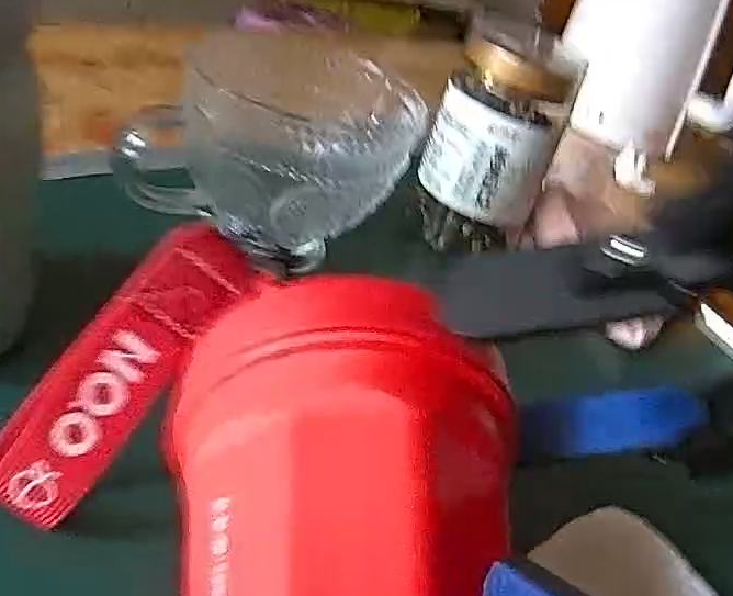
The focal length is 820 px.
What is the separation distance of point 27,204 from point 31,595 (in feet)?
0.443

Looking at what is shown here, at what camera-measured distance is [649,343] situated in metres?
0.447

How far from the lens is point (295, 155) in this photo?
34.2 cm

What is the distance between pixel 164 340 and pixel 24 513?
0.070 meters

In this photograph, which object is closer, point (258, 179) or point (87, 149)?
point (258, 179)

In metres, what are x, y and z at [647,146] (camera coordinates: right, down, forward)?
(0.297, -0.159, 0.811)

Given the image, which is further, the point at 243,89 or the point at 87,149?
the point at 87,149

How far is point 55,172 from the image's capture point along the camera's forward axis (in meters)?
0.402

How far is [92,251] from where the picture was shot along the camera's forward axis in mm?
357

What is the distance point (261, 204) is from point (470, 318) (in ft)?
0.571

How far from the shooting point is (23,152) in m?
0.253

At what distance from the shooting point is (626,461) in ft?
1.155

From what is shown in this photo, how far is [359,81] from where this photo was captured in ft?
1.240

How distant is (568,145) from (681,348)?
1.176 ft

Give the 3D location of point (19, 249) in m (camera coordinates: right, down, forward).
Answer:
(-0.122, -0.019, 0.272)

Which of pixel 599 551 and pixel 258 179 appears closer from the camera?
pixel 599 551

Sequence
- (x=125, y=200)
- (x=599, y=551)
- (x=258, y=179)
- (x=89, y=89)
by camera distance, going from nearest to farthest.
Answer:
(x=599, y=551) → (x=258, y=179) → (x=125, y=200) → (x=89, y=89)

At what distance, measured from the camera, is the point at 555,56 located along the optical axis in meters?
0.421

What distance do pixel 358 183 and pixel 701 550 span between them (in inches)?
8.62

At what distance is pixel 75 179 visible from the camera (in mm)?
405

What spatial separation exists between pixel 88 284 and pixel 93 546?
0.452 ft

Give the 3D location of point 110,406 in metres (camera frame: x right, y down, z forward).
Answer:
(-0.074, 0.031, 0.227)

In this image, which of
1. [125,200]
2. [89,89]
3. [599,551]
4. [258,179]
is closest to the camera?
[599,551]
